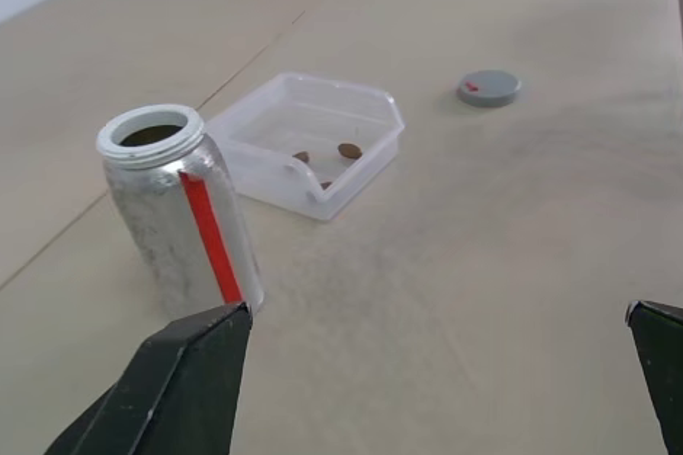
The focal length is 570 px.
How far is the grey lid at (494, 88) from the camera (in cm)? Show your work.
Real size: about 5.4 cm
Edges: (457, 88), (519, 88)
Apparent size = 519 - 457 = 62 px
Distance = focal length * real size / apparent size = 570 * 5.4 / 62 = 49.6 cm
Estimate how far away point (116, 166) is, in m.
0.256
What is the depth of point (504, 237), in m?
0.366
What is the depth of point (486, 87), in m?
0.496
